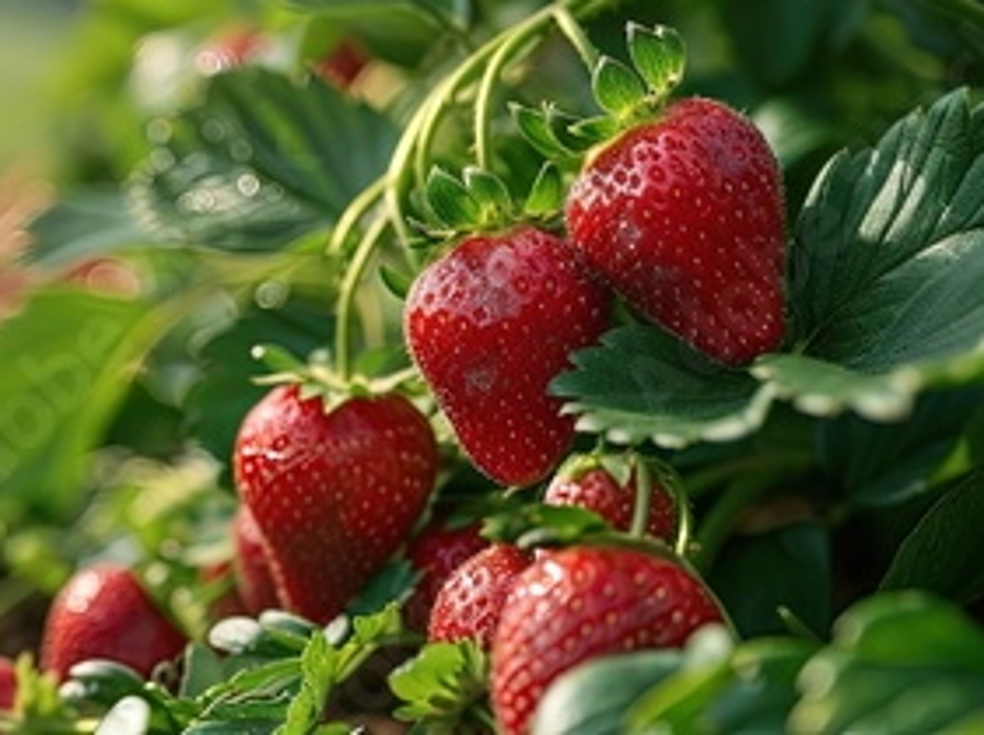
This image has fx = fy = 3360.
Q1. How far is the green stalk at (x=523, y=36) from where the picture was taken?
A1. 55.4 centimeters.

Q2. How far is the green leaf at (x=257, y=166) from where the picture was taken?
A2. 61.8 centimeters.

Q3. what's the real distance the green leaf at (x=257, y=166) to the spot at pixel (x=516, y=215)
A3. 9.3 centimeters.

